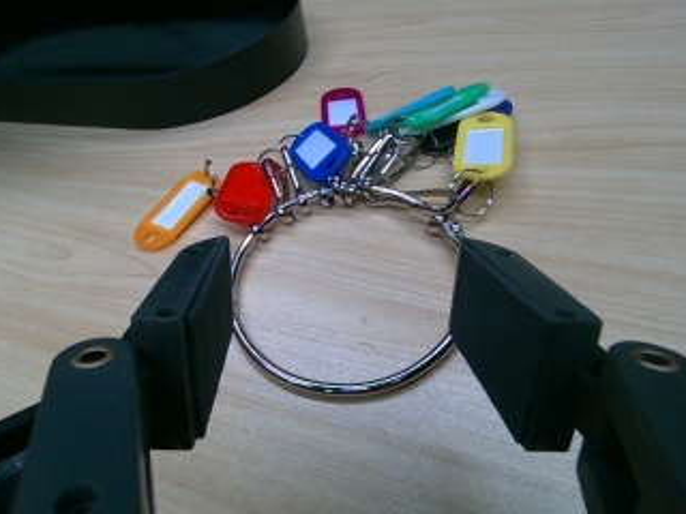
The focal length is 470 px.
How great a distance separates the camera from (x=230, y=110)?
0.257 metres

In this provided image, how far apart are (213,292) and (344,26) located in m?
0.280

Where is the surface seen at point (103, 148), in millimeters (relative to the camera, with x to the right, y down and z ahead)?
(-134, -61, 250)

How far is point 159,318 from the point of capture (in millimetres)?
70

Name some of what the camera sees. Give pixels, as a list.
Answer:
- metal key ring (339, 311)

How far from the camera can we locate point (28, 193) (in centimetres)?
23.0

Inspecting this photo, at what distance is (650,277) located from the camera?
154mm

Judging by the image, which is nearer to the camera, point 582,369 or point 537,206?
point 582,369

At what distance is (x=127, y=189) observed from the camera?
0.727 feet

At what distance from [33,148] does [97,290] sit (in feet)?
0.470

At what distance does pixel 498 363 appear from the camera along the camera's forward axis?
86 mm

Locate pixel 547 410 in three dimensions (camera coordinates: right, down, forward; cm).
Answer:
(3.2, 2.4, 7.6)

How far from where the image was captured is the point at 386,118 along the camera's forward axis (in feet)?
0.706

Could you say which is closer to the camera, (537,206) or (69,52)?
(537,206)

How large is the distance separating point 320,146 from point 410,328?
93 millimetres

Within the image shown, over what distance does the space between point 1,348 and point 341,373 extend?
0.129 meters

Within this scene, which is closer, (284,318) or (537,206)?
(284,318)

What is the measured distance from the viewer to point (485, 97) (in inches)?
8.34
